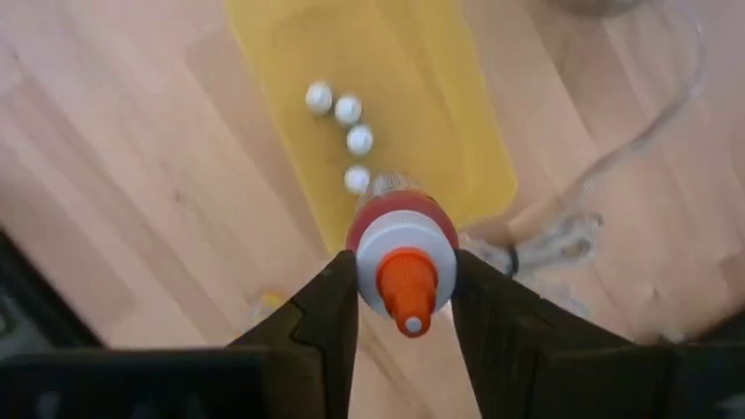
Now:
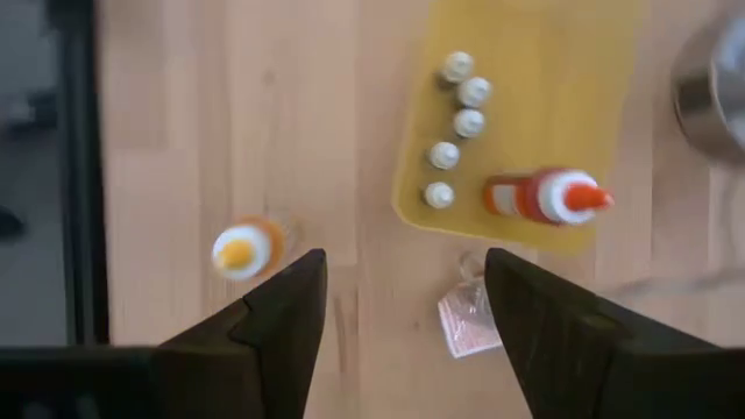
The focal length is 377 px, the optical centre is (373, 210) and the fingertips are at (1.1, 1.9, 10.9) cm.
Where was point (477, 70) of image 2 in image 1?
[337, 91]
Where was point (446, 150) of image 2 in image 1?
[354, 178]
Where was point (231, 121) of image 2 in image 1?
[173, 250]
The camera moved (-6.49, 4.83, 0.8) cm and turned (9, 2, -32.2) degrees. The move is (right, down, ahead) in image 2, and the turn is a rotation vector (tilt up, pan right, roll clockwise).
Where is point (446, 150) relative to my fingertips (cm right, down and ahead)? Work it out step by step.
Same point in image 1: (354, 178)
Lens distortion: small
With the camera's turn undone = (354, 178) rotated by (-9, -2, 32.2) degrees = (345, 225)
Shift in x = 345 - 446 = -101 px
Pixels from centre = 345 - 373 = -28 px
Depth = (focal length * move right - pixels from centre * move ahead) / shift = (377 * (-6.49) - (-28) * 0.8) / (-101) = (-2446.73 - (-22.4)) / (-101) = -2424.33 / (-101) = 24.0 cm
Right of the camera = (x - centre x) * depth / focal length = (446 - 373) * 24.0 / 377 = 4.6 cm
Down from the camera = (y - centre y) * depth / focal length = (150 - 210) * 24.0 / 377 = -3.8 cm
From the fingertips = (right, down, depth) - fingertips = (4.6, -3.8, 24.0) - (1.1, 1.9, 10.9) = (3.5, -5.7, 13.1) cm
If I closed now, would that point be between the fingertips? no
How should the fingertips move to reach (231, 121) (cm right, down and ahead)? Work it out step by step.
Same point in image 1: (173, 250)
Lens distortion: small
With the camera's turn undone = (173, 250) rotated by (-9, -2, 32.2) degrees = (149, 189)
Shift in x = 149 - 231 = -82 px
Pixels from centre = 149 - 373 = -224 px
Depth = (focal length * move right - pixels from centre * move ahead) / shift = (377 * (-6.49) - (-224) * 0.8) / (-82) = (-2446.73 - (-179.2)) / (-82) = -2267.53 / (-82) = 27.7 cm
Right of the camera = (x - centre x) * depth / focal length = (231 - 373) * 27.7 / 377 = -10.4 cm
Down from the camera = (y - centre y) * depth / focal length = (121 - 210) * 27.7 / 377 = -6.5 cm
From the fingertips = (right, down, depth) - fingertips = (-10.4, -6.5, 27.7) - (1.1, 1.9, 10.9) = (-11.5, -8.4, 16.8) cm
If I closed now, would that point be between the fingertips? no
